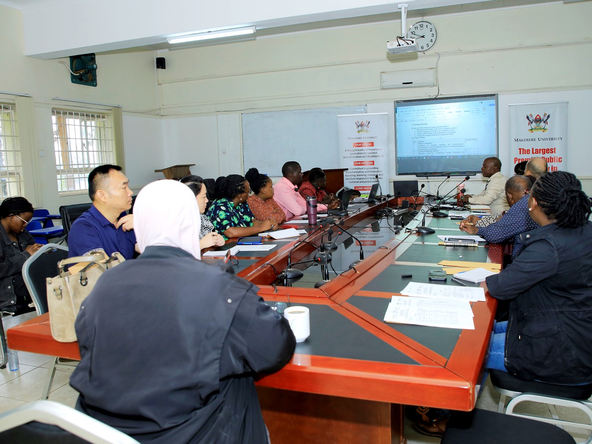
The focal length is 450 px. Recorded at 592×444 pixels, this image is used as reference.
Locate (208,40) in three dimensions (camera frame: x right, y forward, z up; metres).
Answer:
(-1.56, 8.08, 3.23)

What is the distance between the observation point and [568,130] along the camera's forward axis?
258 inches

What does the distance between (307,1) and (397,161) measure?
3.56m

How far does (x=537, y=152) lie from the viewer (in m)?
6.68

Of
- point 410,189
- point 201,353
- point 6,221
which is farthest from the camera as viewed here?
point 410,189

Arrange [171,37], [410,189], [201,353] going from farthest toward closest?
[410,189] > [171,37] > [201,353]

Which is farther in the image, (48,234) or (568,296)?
(48,234)

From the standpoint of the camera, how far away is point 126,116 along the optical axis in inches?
314

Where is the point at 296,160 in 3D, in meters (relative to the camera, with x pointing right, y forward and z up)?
(0.00, 7.96, 1.09)

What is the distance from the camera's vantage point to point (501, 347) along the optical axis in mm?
1827

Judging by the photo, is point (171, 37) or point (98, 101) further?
point (98, 101)

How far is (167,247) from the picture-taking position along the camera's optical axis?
3.62 ft

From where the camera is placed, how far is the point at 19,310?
122 inches

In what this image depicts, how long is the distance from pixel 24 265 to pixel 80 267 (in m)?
1.08

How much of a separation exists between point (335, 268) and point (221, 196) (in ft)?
4.63

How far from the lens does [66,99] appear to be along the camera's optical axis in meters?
6.86

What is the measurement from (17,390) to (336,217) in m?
2.79

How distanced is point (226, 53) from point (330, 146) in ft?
8.63

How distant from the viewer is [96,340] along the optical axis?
3.41 feet

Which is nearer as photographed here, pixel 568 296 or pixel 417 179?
pixel 568 296

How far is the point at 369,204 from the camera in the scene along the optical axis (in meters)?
5.49

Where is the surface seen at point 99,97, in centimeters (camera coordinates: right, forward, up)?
(-318, 739, 202)

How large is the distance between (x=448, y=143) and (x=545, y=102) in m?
1.47
